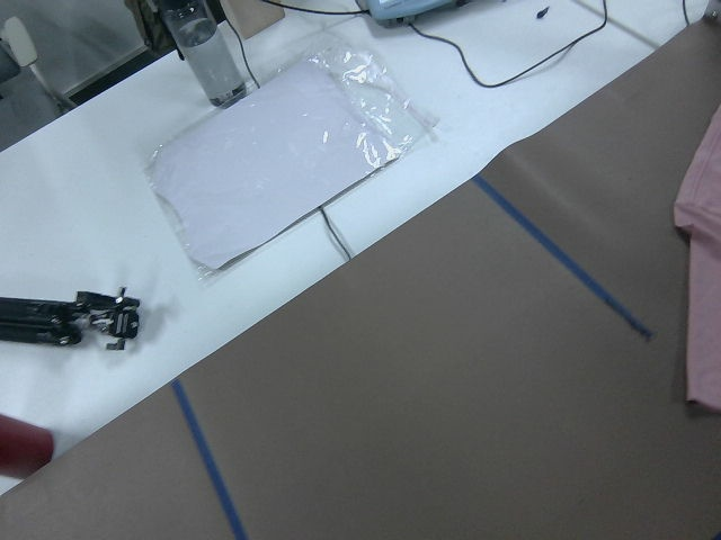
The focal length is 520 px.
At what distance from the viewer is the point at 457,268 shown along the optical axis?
54.8 cm

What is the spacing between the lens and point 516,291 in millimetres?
521

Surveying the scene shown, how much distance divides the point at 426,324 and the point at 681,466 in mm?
244

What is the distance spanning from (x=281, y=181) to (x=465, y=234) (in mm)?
334

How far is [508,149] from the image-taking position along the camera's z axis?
0.600 m

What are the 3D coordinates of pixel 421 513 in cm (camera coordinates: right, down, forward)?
(5.2, 20.7, 45.0)

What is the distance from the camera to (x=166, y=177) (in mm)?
788

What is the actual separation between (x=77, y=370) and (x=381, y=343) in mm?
387

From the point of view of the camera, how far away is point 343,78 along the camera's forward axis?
0.856 m

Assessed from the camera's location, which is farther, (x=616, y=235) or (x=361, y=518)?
(x=616, y=235)

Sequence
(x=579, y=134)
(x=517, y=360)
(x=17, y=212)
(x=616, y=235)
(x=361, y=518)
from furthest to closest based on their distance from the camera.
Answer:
(x=17, y=212) → (x=579, y=134) → (x=616, y=235) → (x=517, y=360) → (x=361, y=518)

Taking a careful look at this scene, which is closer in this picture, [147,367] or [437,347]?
[437,347]

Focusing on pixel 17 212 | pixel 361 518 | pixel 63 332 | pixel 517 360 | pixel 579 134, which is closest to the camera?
pixel 361 518

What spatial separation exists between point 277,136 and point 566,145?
0.439 metres

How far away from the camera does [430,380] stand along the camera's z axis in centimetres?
50.0

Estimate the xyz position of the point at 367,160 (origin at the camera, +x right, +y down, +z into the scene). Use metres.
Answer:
(0.010, -0.165, 0.767)

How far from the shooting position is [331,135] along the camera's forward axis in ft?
2.639

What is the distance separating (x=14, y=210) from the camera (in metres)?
0.802

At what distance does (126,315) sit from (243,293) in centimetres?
14.0

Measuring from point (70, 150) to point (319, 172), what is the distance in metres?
0.412

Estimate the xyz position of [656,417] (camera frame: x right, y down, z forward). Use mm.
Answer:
(249, 123, 442)

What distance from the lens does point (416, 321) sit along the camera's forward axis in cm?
53.1
